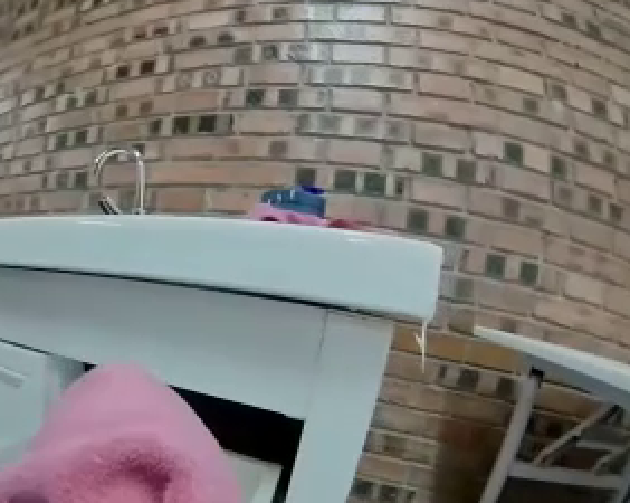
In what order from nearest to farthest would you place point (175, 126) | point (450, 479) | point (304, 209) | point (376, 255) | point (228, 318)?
point (376, 255), point (228, 318), point (304, 209), point (450, 479), point (175, 126)

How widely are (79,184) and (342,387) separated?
91.5 centimetres

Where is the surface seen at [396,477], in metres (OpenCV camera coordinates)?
(0.217, 0.489, 0.677)

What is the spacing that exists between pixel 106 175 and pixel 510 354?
104.8cm

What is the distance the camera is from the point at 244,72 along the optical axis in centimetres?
80.6

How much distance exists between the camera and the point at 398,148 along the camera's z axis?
0.757 m

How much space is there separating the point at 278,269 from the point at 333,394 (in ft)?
0.353

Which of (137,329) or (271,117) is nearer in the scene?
(137,329)

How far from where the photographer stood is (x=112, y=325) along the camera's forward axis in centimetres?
27.7

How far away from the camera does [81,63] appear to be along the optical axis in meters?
0.857

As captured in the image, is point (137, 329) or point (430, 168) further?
point (430, 168)

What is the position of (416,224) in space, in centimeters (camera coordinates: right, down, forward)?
(20.7, -5.8, 73.8)

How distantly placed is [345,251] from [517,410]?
54.6 cm

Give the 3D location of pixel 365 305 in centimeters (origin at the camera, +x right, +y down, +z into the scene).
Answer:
(3.4, 3.5, 23.5)

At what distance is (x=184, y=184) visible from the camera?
0.785 m

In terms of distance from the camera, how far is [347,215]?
749 millimetres

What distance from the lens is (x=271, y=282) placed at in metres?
0.238

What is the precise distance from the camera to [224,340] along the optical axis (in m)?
0.267

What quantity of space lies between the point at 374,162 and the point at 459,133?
0.632 ft

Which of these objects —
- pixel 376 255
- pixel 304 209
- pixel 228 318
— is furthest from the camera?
pixel 304 209

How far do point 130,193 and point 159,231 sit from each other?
0.658 metres

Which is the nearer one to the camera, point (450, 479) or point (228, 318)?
point (228, 318)

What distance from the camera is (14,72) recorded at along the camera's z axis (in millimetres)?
889
